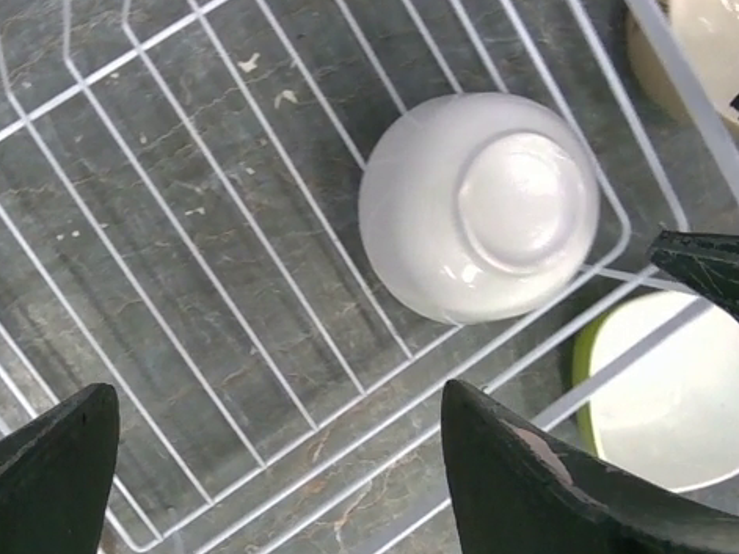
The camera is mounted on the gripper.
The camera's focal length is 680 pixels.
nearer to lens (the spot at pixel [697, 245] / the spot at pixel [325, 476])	The spot at pixel [697, 245].
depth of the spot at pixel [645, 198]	401 mm.
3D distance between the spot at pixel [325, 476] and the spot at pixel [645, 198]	235 mm.
